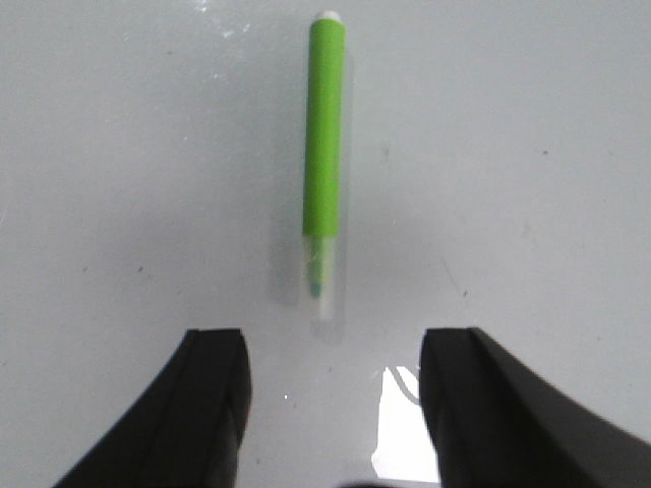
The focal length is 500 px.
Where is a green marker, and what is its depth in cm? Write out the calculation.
Position in the image: (319, 207)
Edge pixels: (305, 162), (337, 163)
Size in the image = √((337 − 305)² + (163 − 162)²) = 32 px
Real size ≈ 1.5 cm
Distance from the camera = focal length × real size / size in the image = 500 × 1.5 / 32 = 23.4 cm
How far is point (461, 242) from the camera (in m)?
0.230
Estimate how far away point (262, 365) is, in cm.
22.9
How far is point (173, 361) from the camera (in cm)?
9.9
